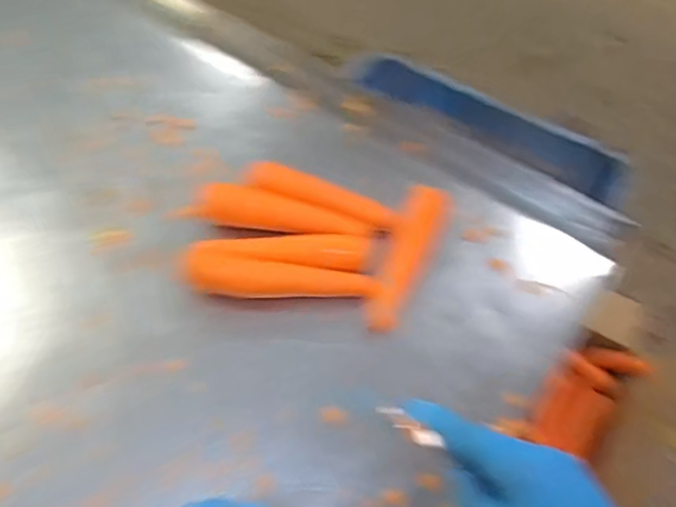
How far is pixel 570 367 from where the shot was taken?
131.2cm

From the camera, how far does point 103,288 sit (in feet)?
2.056

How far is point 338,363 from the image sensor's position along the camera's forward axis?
22.72 inches

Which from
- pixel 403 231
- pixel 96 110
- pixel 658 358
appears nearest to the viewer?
pixel 403 231

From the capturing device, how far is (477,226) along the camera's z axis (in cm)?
66.4

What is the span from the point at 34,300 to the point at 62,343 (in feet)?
0.206

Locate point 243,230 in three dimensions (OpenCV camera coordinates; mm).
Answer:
(-110, -27, 657)

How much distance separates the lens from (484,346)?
0.601m

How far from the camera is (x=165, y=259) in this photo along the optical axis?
0.641 m

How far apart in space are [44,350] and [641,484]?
1318 mm

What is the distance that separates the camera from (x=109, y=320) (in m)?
0.610

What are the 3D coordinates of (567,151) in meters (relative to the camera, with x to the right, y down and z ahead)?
(0.424, -0.188, 1.066)

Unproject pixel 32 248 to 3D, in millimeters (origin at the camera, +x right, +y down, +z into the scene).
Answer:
(-347, -6, 639)

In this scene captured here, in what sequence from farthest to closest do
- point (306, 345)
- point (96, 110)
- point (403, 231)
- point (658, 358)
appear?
point (658, 358) > point (96, 110) > point (403, 231) > point (306, 345)

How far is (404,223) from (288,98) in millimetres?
230

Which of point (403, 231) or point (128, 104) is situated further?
point (128, 104)

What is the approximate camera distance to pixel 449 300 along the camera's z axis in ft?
2.041

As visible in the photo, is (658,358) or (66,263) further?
(658,358)

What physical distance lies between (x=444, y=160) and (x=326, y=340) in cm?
28.8

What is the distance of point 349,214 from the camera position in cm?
65.2

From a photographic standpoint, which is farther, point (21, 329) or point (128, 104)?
point (128, 104)

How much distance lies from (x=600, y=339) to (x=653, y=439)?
1.015 feet

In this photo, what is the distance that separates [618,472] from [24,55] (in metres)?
1.461
